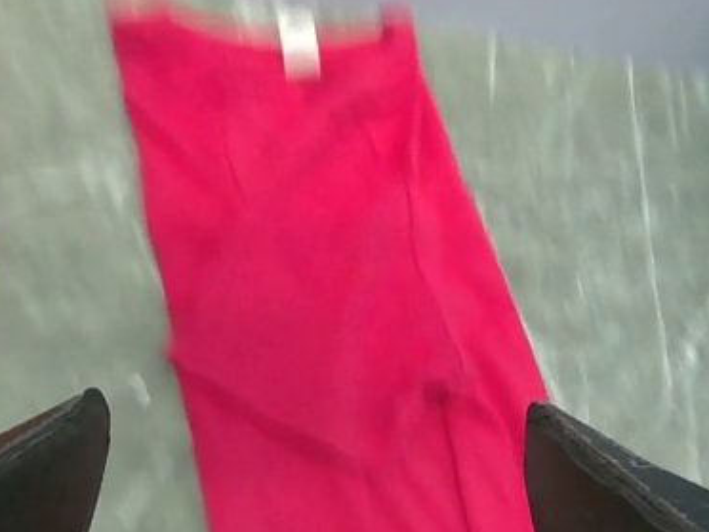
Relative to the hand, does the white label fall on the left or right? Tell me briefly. Confirmed: left.
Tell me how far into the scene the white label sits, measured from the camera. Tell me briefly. Depth: 51 cm.
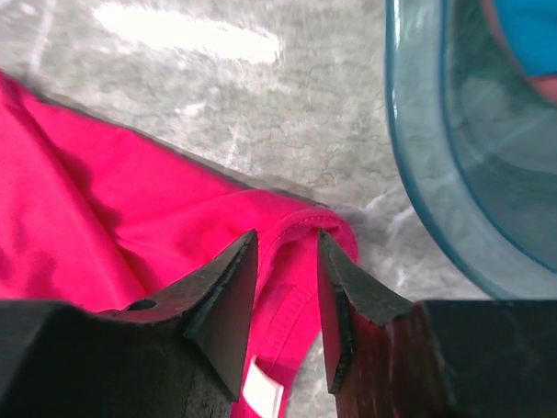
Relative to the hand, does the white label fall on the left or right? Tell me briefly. Confirmed: left.
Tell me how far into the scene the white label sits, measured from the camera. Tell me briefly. Depth: 21 cm.
